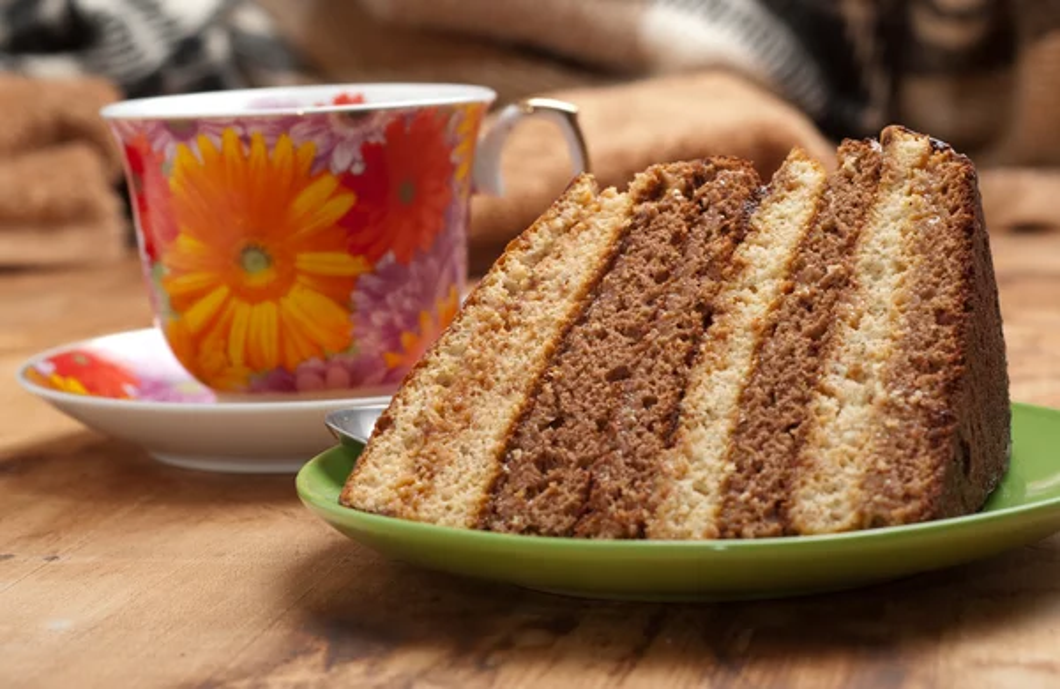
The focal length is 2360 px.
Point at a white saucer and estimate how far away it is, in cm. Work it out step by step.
Pixel: (177, 407)
Endpoints: (22, 368), (329, 446)
Size in pixels = √((329 - 22)² + (446 - 368)²) = 317 px
True size ≈ 6.8 cm
Distance from the camera = focal length · true size / size in pixels = 2360 · 6.8 / 317 = 50.6 cm
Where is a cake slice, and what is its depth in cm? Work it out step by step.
Pixel: (718, 361)
Endpoints: (368, 446), (993, 297)
Size in pixels = √((993 - 368)² + (446 - 297)²) = 643 px
True size ≈ 11.7 cm
Distance from the camera = focal length · true size / size in pixels = 2360 · 11.7 / 643 = 42.9 cm
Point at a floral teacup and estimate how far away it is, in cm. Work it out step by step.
Pixel: (311, 227)
Endpoints: (145, 269), (583, 152)
Size in pixels = √((583 - 145)² + (269 - 152)²) = 453 px
True size ≈ 10.1 cm
Distance from the camera = focal length · true size / size in pixels = 2360 · 10.1 / 453 = 52.6 cm
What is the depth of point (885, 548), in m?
0.38
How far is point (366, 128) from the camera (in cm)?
51.9
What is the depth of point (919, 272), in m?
0.42
